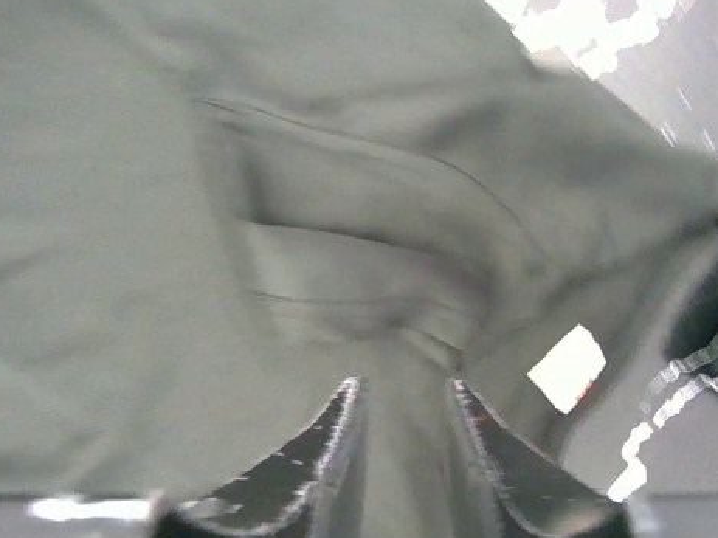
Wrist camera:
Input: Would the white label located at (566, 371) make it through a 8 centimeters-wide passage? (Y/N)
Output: Y
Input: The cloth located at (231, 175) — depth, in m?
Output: 0.255
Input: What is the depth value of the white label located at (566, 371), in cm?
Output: 26.7
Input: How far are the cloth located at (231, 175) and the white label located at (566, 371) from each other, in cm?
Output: 16.6
